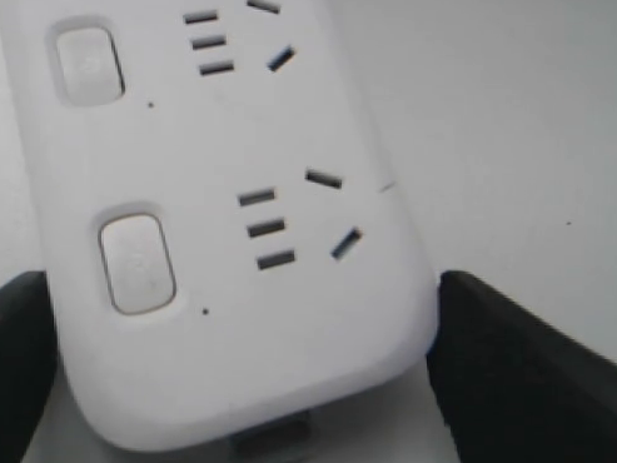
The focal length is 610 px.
Question: If the picture were reflected across its vertical centre line, is the power strip then to the left or right of the switch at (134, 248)?
Answer: Left.

Question: For a viewer looking at a mirror reflection of this photo, which item sits on the left-hand side, the power strip or the switch?
Answer: The power strip.

